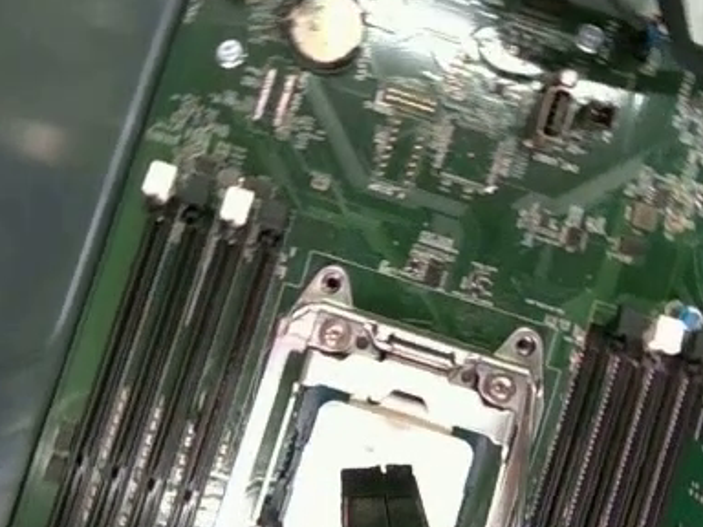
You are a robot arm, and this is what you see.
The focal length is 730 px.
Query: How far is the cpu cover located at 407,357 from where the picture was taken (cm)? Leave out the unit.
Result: 19.7
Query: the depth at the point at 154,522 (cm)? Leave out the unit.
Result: 19.9
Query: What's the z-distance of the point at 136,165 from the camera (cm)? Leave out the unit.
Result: 19.9
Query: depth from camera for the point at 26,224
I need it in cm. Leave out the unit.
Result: 15.2
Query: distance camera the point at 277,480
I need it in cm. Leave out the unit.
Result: 19.9
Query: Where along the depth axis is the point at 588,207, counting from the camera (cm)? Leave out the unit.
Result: 20.3
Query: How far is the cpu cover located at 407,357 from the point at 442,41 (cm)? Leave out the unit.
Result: 8.8
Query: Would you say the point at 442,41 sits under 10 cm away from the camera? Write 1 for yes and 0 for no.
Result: 0
